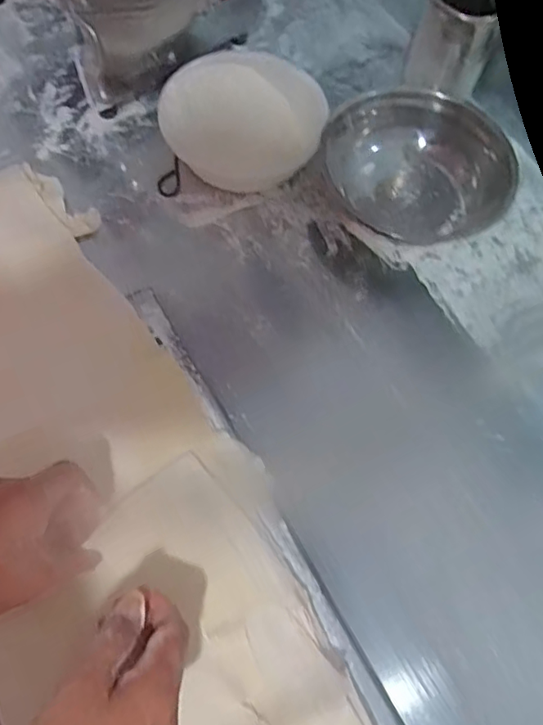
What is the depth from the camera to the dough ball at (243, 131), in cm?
67.2
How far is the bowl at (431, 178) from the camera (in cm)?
64.8
